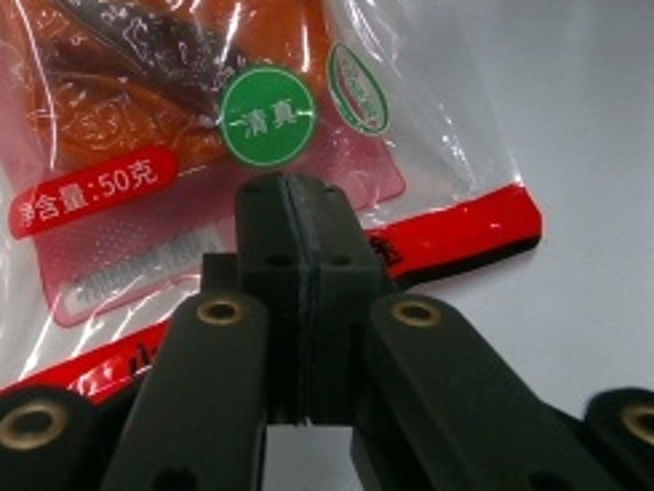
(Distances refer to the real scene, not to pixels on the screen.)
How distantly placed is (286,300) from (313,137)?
0.131ft

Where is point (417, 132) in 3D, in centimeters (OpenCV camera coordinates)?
(1.9, -2.5, 13.0)

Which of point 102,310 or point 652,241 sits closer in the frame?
point 102,310

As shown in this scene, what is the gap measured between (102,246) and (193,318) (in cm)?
3.6

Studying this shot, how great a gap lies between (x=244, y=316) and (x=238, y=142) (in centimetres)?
4.1

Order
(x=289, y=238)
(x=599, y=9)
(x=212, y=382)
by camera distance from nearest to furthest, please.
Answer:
(x=212, y=382) → (x=289, y=238) → (x=599, y=9)

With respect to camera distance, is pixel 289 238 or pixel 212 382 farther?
pixel 289 238

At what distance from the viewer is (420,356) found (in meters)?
0.068

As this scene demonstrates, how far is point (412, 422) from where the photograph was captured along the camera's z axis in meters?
0.064

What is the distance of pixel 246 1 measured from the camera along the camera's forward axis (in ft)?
0.378

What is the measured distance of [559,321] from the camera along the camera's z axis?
0.121 metres

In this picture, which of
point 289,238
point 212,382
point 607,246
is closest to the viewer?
point 212,382

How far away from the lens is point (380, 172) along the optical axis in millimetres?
113

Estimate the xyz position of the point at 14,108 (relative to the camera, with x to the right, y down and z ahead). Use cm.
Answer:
(-5.7, -2.5, 9.9)

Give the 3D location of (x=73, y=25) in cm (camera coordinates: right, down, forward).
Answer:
(-4.5, -4.0, 9.8)

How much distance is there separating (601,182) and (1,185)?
12.4 cm

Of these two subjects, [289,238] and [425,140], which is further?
[425,140]

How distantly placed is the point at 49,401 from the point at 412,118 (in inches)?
3.84

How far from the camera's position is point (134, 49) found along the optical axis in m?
0.104

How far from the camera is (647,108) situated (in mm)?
143

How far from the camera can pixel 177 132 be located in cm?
10.1

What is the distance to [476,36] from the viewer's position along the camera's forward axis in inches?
5.65

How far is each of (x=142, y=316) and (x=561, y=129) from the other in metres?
0.101
